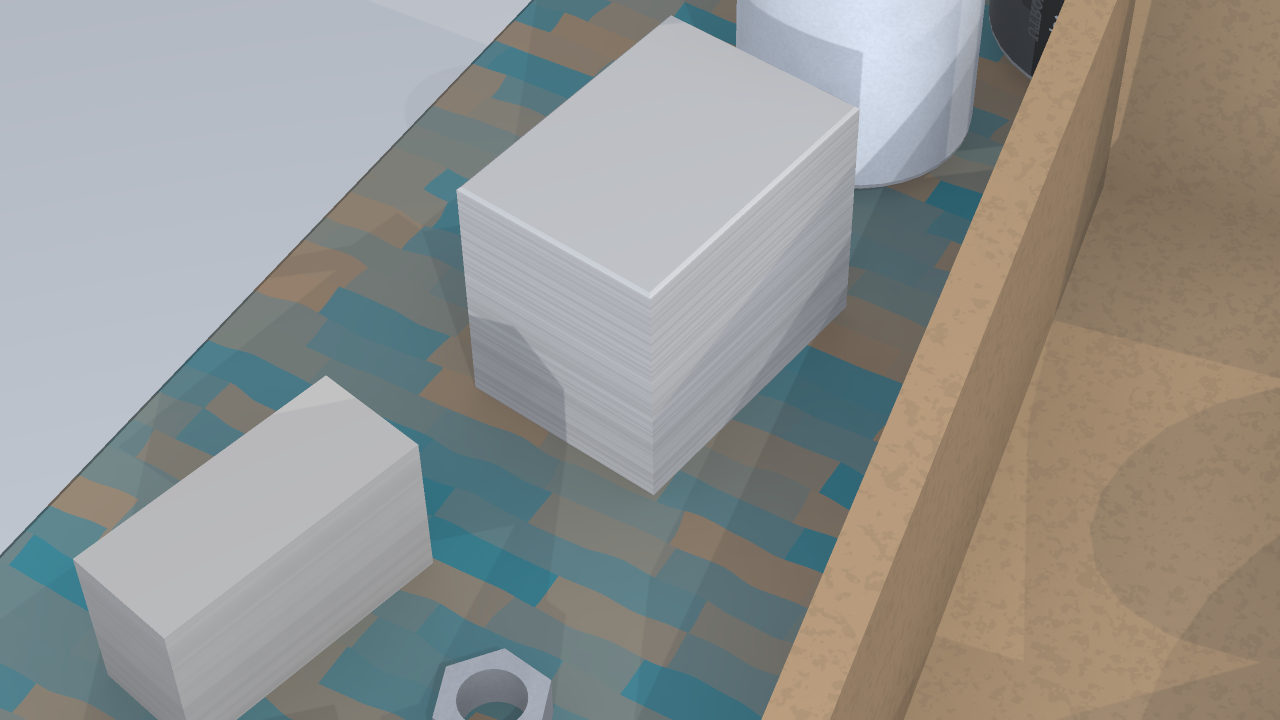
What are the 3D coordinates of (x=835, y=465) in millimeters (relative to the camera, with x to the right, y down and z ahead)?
(39, 21, 477)

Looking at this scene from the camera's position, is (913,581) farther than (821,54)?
No

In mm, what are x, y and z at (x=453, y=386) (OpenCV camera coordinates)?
(-38, 5, 493)

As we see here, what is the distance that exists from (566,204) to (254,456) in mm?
73

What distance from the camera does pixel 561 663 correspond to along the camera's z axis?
17.56 inches

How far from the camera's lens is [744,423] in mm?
485

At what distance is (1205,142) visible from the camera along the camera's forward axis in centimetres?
50.7

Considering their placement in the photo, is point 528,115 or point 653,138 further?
point 528,115

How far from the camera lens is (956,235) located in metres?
0.52

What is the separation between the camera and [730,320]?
46.3cm

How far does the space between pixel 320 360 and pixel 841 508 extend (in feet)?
0.37

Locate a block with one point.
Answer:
(258, 558)

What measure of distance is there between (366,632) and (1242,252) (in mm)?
203

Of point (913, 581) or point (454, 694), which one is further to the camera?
point (454, 694)

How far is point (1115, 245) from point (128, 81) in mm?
1233

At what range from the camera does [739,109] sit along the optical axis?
0.47 metres

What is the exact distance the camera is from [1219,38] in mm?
487

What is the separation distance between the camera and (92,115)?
64.02 inches
